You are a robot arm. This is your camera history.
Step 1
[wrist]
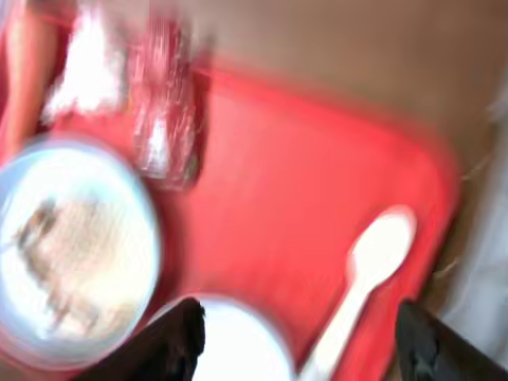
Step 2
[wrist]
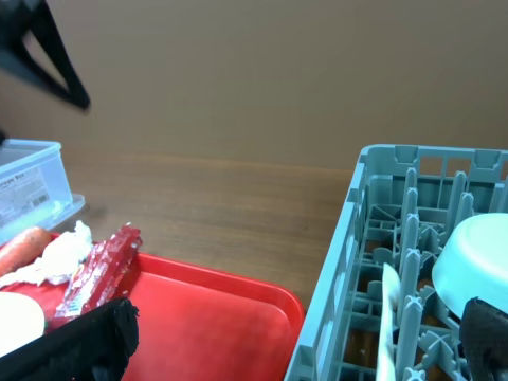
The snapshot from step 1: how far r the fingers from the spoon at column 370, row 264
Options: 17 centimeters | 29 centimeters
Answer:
17 centimeters
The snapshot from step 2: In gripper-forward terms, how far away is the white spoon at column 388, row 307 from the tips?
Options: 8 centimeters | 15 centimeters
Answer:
15 centimeters
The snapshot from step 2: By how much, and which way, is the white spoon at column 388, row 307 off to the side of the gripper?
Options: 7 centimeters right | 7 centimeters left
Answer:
7 centimeters right
